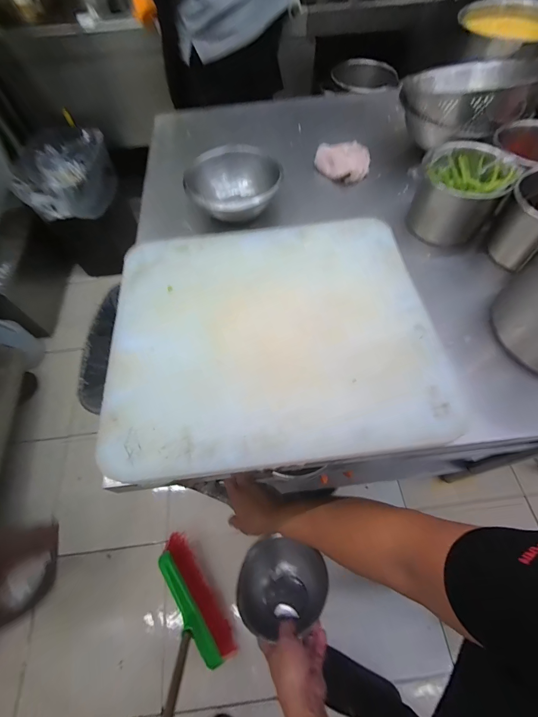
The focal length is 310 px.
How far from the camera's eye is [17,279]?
120.2cm

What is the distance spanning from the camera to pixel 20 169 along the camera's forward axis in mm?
1181

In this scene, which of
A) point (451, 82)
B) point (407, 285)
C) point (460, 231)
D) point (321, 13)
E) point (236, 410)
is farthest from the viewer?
point (321, 13)

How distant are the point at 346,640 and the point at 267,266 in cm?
115.5

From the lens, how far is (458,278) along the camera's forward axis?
19.21 inches

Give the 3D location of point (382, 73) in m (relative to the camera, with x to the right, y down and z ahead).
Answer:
(0.441, -1.111, 1.217)

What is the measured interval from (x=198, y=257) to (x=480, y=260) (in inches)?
16.46

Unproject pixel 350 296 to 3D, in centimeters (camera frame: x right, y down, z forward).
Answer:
(10.6, -8.0, 40.4)

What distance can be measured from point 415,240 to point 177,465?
18.51 inches

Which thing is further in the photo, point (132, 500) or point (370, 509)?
point (132, 500)

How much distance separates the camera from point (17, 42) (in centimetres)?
110.5

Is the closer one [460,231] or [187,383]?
[187,383]

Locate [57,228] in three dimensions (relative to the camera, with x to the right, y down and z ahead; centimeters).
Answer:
(-92.1, -56.8, 136.1)

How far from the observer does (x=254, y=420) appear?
1.119 feet

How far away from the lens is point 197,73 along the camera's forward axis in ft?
3.340

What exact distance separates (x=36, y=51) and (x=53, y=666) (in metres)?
2.020

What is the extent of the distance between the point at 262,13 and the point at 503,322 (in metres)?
1.141

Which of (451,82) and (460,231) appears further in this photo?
(451,82)

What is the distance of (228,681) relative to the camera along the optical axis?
0.845 meters

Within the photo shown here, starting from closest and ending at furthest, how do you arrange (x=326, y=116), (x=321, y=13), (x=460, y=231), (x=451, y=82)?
(x=460, y=231), (x=451, y=82), (x=326, y=116), (x=321, y=13)

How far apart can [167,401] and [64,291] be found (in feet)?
4.659

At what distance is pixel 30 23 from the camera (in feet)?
3.606

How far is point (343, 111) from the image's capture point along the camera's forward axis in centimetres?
67.2
